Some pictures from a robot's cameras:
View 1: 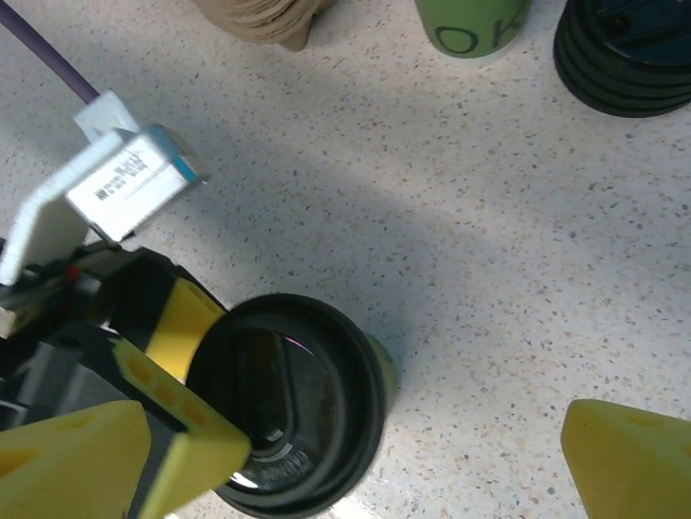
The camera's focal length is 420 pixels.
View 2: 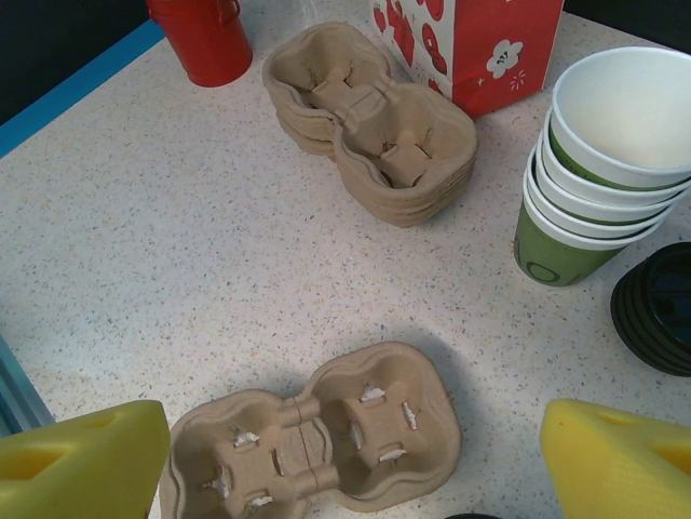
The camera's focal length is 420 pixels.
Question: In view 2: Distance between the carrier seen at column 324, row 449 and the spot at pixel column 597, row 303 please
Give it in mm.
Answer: 252

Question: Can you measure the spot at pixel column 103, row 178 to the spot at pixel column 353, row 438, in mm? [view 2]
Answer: 414

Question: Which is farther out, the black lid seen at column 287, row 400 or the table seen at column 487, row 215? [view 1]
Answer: table

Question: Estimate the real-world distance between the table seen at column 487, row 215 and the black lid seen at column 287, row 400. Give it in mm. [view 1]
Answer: 173

